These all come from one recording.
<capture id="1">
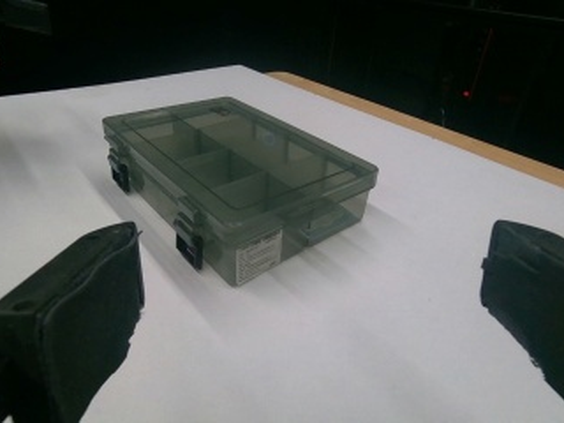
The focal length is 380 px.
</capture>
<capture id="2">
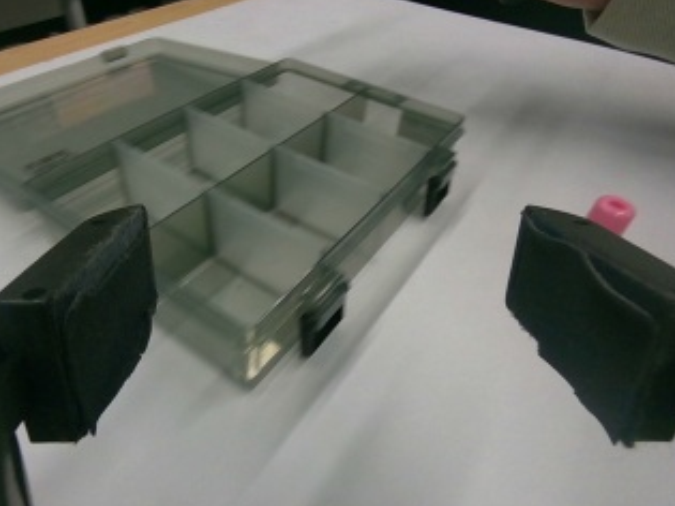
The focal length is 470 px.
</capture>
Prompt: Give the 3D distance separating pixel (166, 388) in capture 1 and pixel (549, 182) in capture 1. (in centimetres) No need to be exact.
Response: ~40 cm

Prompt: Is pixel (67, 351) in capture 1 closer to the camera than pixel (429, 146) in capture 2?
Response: Yes

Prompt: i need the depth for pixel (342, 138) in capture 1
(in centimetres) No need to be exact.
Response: ~44 cm

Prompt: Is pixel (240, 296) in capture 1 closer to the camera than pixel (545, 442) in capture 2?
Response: No

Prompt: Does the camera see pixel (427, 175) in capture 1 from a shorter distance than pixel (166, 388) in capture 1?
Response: No

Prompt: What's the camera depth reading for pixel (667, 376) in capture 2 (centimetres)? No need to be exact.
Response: ~7 cm

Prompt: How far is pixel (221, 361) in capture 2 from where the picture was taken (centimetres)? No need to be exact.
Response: ~18 cm

